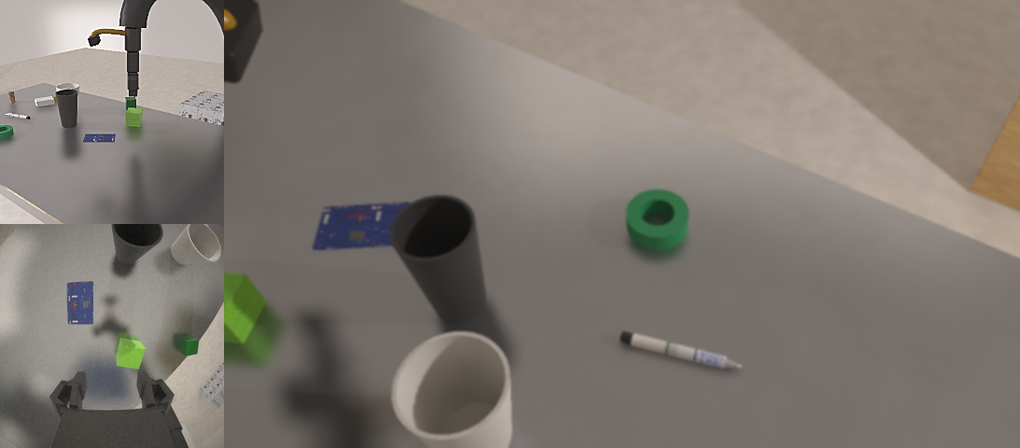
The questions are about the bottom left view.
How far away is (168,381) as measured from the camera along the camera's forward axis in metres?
1.261

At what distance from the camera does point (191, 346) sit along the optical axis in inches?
9.03

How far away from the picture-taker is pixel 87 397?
0.992 feet

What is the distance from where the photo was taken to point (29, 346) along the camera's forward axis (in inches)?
10.22

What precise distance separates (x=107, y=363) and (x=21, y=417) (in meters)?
0.470

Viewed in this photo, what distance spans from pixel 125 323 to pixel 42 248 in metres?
0.253

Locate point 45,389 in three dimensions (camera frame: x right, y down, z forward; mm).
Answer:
(-187, 151, 296)

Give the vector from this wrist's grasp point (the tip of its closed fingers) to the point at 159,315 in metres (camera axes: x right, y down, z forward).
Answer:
(0.100, -0.098, 0.092)

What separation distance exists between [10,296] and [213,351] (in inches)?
71.53

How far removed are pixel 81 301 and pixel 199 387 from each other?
6.073 feet

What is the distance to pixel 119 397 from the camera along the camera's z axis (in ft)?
0.995

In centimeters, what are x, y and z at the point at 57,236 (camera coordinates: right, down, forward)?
(-11.8, -21.7, 19.2)

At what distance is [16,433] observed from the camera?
16.13 inches

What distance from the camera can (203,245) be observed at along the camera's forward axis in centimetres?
15.7

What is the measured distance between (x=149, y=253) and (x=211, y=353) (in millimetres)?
1545

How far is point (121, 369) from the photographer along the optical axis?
27.8cm

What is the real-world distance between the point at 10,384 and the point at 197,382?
183.3cm

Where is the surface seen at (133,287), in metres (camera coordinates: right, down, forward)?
(0.042, -0.095, 0.230)

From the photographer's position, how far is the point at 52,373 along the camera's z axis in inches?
11.05
